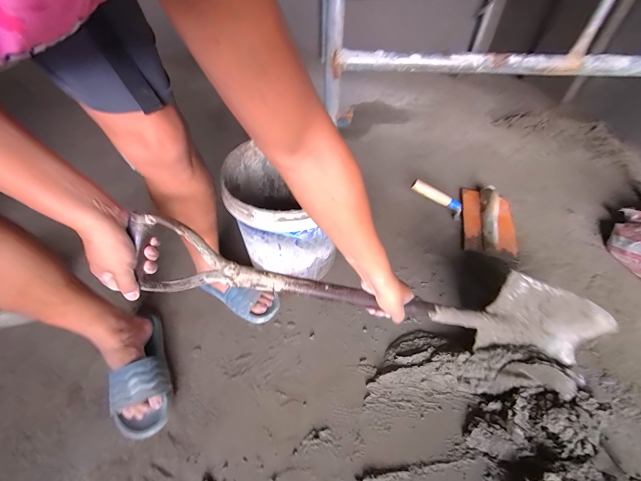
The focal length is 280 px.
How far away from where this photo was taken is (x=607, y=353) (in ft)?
2.21

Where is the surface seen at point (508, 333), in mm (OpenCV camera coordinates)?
(416, 205, 630)

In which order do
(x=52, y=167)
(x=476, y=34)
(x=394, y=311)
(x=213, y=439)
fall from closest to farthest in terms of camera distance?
(x=52, y=167), (x=394, y=311), (x=213, y=439), (x=476, y=34)

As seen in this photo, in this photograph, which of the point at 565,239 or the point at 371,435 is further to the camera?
the point at 565,239

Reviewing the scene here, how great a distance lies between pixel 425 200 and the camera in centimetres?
116.8

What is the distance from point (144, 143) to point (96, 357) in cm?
54.6

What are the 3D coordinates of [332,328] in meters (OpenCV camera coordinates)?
(0.032, 0.224, 0.727)

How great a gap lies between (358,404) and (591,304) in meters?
0.53

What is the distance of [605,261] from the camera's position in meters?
0.88

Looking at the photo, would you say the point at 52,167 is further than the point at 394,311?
No

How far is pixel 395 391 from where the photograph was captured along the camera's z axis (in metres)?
0.62

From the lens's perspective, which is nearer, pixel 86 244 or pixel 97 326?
pixel 86 244

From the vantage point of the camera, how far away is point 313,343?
699 millimetres

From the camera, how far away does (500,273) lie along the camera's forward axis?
822 millimetres

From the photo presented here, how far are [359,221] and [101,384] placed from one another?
67.2 cm

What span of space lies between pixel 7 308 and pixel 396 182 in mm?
1221

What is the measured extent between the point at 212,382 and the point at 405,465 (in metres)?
0.42

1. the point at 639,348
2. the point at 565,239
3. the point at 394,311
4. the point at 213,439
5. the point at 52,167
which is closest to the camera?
the point at 52,167

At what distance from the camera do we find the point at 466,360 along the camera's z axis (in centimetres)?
63.3

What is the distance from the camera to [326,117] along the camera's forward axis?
0.33 m

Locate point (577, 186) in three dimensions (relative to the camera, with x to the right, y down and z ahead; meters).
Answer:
(0.978, -0.205, 1.085)

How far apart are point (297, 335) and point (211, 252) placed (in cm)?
36.5

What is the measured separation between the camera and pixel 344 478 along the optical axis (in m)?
0.53
